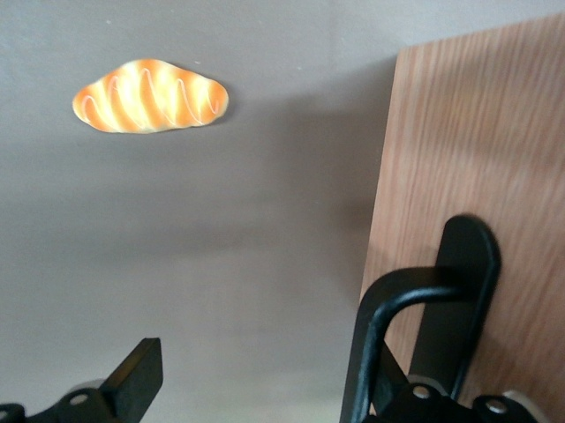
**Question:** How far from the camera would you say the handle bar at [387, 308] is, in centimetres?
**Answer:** 12.5

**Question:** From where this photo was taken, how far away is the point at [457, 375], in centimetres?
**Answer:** 12.7

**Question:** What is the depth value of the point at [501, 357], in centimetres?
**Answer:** 11.1

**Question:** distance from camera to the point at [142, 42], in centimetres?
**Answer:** 31.2

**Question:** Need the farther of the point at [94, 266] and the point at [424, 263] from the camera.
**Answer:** point at [94, 266]

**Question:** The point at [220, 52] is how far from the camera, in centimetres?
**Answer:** 32.0

